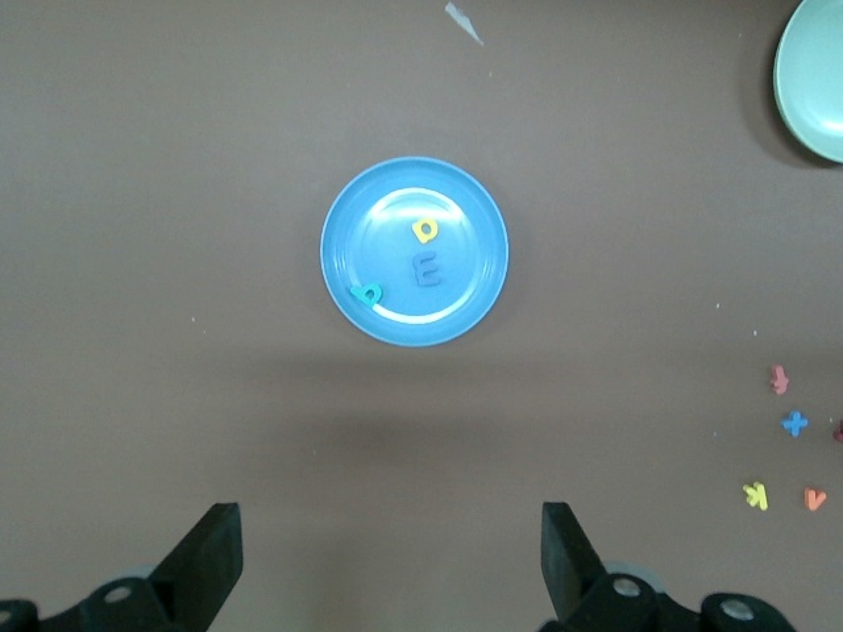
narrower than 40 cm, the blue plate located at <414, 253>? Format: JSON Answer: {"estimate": true}
